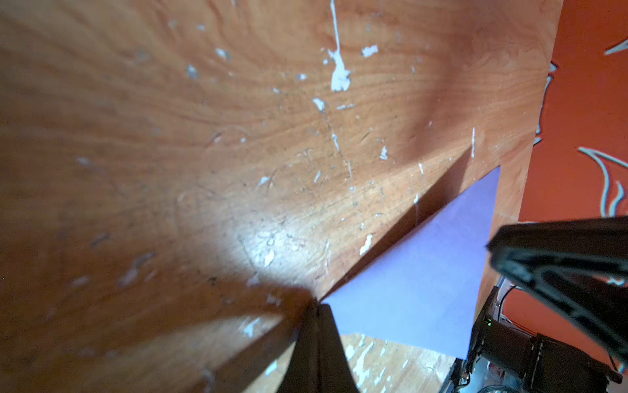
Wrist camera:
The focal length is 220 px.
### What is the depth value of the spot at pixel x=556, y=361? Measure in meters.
0.327 m.

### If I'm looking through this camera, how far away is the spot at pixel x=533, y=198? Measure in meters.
0.526 m.

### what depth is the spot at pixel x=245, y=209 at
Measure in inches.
2.7 in.

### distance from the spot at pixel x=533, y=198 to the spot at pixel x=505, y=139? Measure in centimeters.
39.0 cm.

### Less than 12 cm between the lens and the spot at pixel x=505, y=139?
No.

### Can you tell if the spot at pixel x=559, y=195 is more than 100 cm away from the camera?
No.

